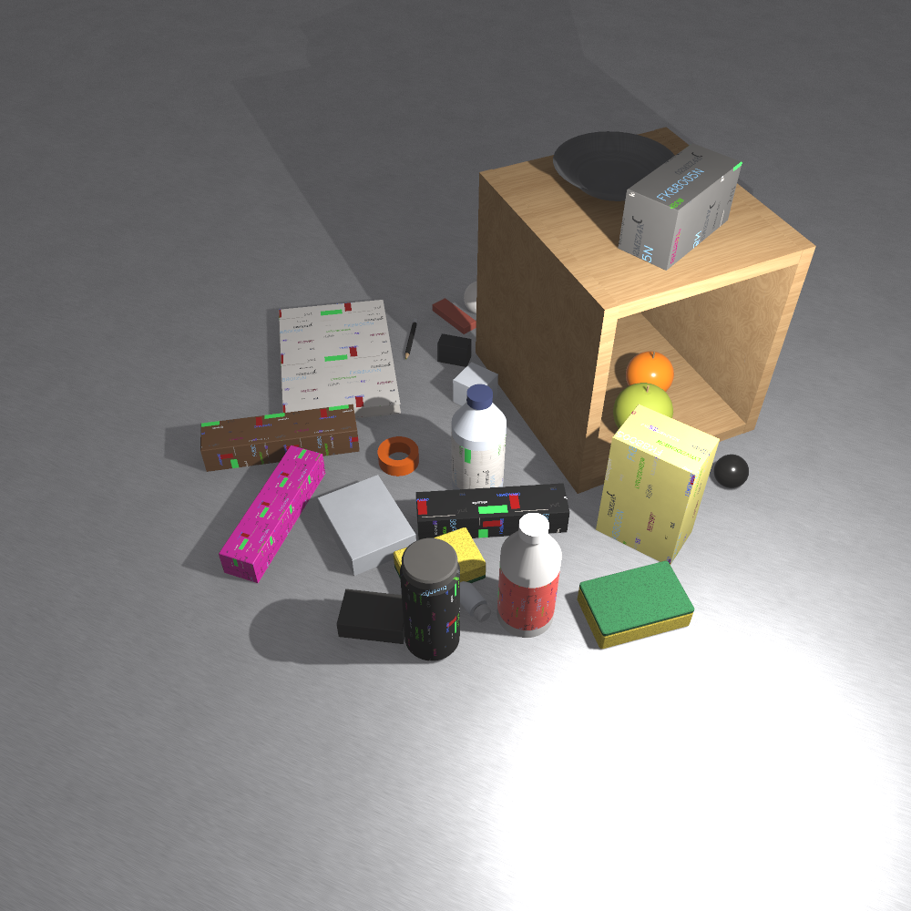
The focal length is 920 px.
Does the gap between the lens and the book near column 338, row 359 exceed 99 cm? Return a boolean.

true

How far into the scene is the plate near column 609, row 162, counting from the camera?

It's roughly 114.2 cm from the lens.

Which object has the greater depth, pixel column 76, row 258 or the bottle near column 528, row 578?

Pixel column 76, row 258 sits farther back.

How do pixel column 589, row 46 and the box near column 278, row 436 compare, which is closer to the camera?

Looks like the box near column 278, row 436.

Identify whichever of pixel column 571, row 34 and pixel column 686, row 337 lies farther from the camera.

My answer is pixel column 571, row 34.

So how far away from us is pixel column 601, row 529 in this picture?

Roughly 111.4 cm from the viewpoint.

